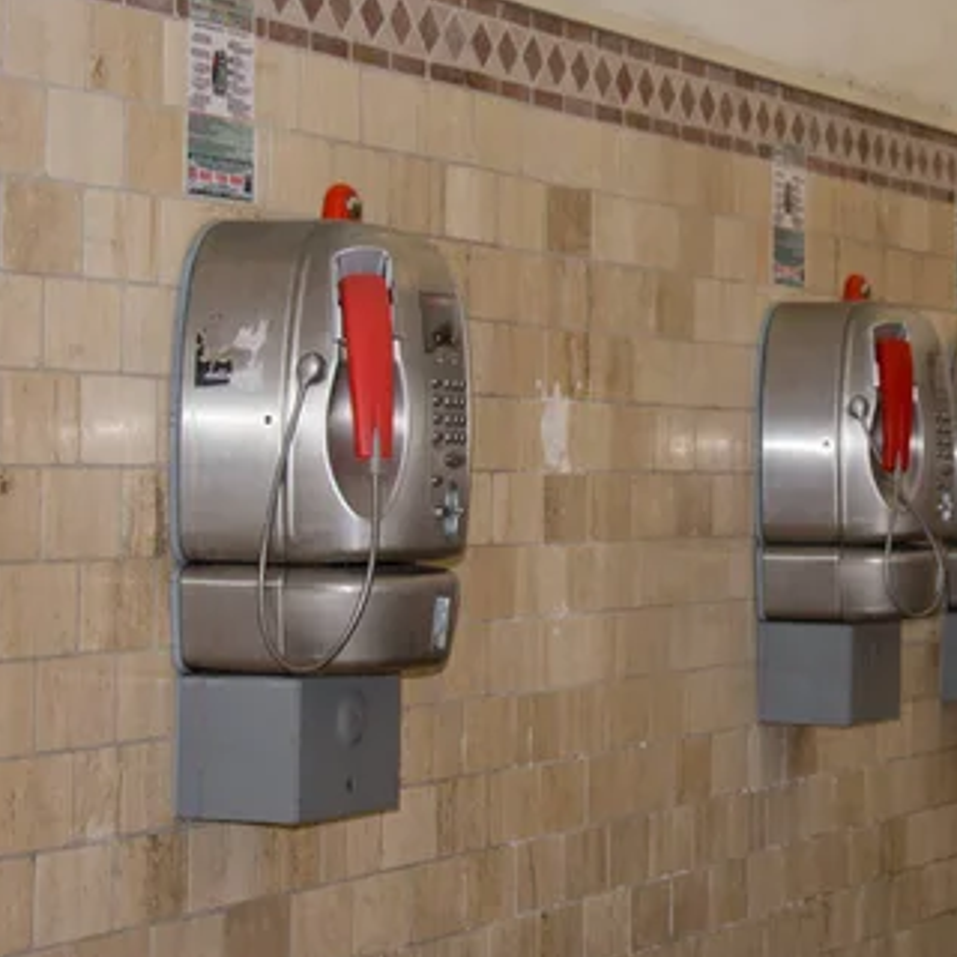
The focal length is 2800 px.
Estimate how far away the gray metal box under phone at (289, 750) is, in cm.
453.9
